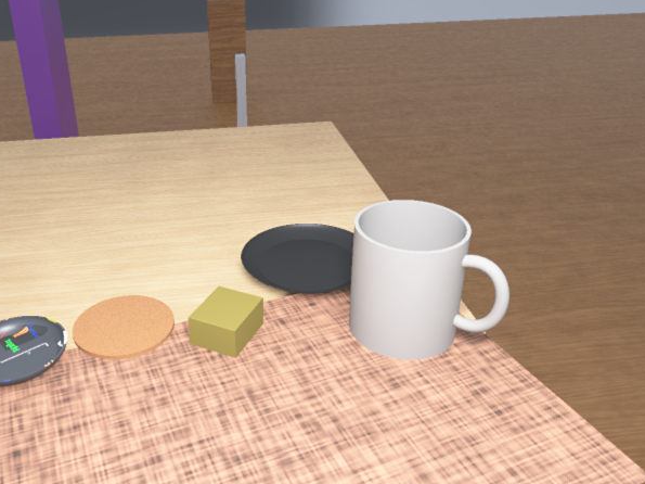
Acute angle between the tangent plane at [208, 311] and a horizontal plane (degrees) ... 0
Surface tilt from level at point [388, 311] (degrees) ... 90
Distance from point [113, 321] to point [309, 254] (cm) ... 21
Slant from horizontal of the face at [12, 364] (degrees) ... 0
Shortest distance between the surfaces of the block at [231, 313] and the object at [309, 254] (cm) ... 4
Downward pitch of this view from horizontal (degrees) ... 29
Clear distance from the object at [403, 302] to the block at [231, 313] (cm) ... 7
